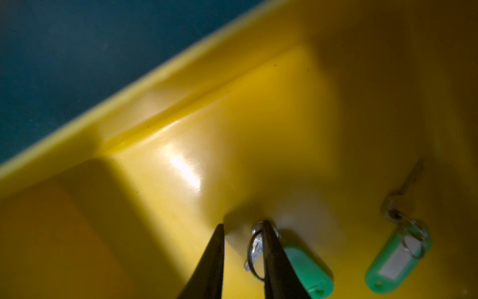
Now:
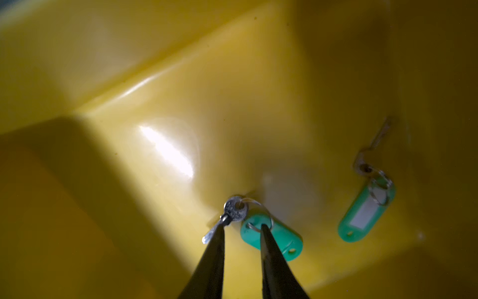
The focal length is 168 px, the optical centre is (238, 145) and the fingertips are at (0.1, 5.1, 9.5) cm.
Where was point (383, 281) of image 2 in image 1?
out of view
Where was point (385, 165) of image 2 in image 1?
[418, 211]
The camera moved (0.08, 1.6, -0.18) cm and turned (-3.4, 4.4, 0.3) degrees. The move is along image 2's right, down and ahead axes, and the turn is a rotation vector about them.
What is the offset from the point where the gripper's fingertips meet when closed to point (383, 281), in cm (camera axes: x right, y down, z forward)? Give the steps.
Same point in image 1: out of view, so can't triangulate
Depth ≈ 12.0 cm
Right of the camera ≈ 10.4 cm
Down from the camera ≈ 9.1 cm
From the fingertips = (right, down, depth) - fingertips = (10.4, 9.1, 12.0) - (0.1, 5.1, 9.5) = (10.3, 4.0, 2.5) cm
Between the fingers? no
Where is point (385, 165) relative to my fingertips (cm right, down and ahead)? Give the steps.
Same point in image 1: (418, 211)
Lens distortion: small, but non-square pixels can throw off triangulation
Depth ≈ 10.9 cm
Right of the camera = (x - centre x) * depth / focal length = (385 - 238) * 10.9 / 168 = 9.5 cm
Down from the camera = (y - centre y) * depth / focal length = (165 - 145) * 10.9 / 168 = 1.3 cm
From the fingertips = (right, down, depth) - fingertips = (9.5, 1.3, 10.9) - (0.1, 5.1, 9.5) = (9.4, -3.8, 1.4) cm
Between the fingers? no
